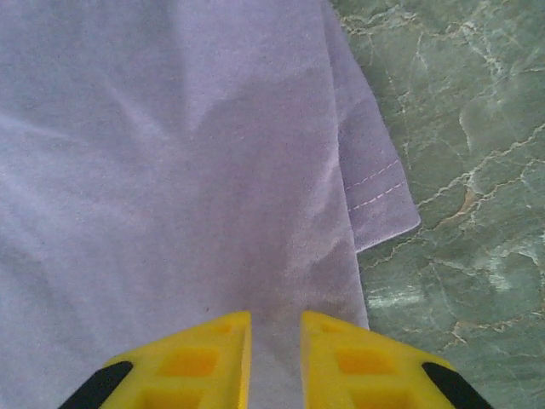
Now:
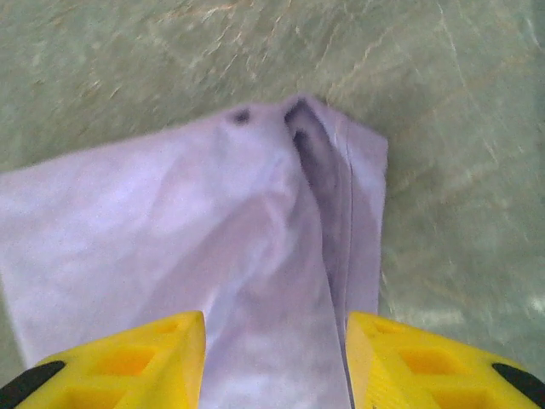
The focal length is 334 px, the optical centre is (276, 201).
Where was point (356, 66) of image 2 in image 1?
out of view
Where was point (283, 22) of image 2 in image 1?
out of view
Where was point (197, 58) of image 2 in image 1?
out of view
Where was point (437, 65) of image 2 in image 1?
out of view
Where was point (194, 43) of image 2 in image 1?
out of view
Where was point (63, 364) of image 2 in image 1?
on the gripper
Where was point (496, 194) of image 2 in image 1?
out of view
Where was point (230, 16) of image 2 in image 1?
out of view
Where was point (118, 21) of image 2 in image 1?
out of view
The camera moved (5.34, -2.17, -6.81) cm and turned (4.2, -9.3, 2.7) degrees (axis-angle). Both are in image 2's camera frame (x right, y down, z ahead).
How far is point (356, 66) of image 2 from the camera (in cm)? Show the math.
Match in image 1: out of view, so can't triangulate
Depth ≈ 14.0 cm
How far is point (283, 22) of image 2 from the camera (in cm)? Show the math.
Match in image 1: out of view, so can't triangulate
Depth ≈ 14.4 cm
